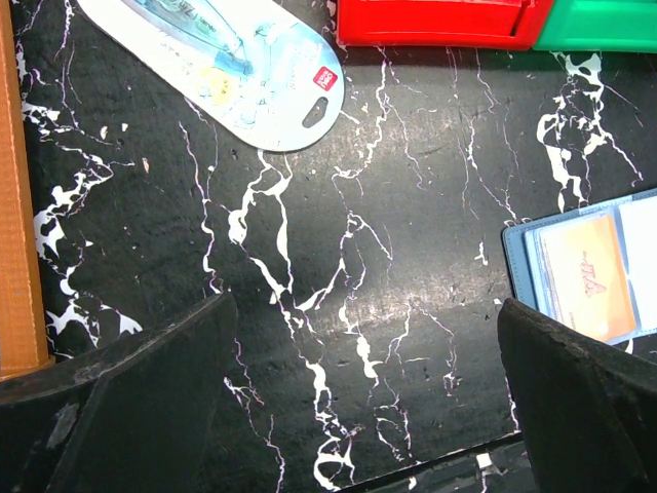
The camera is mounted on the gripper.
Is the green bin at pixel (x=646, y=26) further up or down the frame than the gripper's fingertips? up
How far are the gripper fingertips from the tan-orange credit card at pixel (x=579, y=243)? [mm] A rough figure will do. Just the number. 212
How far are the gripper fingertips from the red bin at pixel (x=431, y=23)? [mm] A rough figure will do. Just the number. 181
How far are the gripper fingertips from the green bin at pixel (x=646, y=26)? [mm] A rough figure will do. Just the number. 259
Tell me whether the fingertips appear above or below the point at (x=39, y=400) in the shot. above
